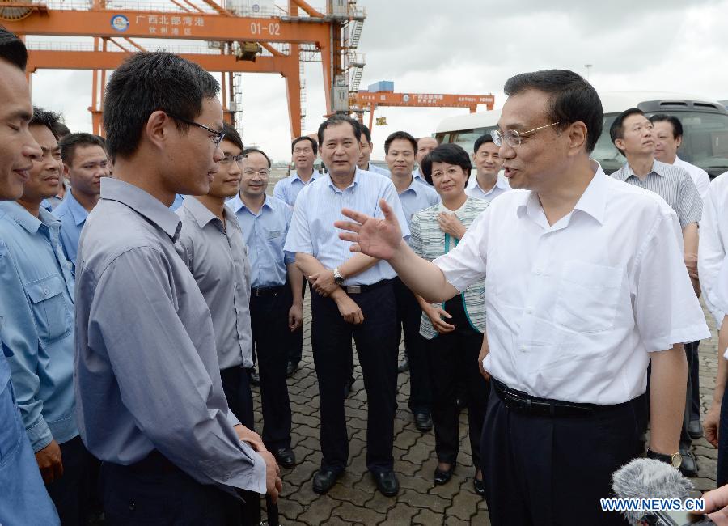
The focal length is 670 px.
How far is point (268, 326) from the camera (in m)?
2.890
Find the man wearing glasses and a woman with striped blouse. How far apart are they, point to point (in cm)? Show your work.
Man wearing glasses: pixel (158, 315), depth ≈ 134.5 cm
Woman with striped blouse: pixel (454, 314), depth ≈ 259.4 cm
Offset across the image ≈ 77.1 cm
Depth offset = 259.4 - 134.5 = 124.9 cm
Distance = sqrt(offset across the image^2 + depth offset^2) = sqrt(77.1^2 + 124.9^2) = 146.8 cm
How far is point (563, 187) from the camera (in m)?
1.704
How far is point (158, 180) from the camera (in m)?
1.503
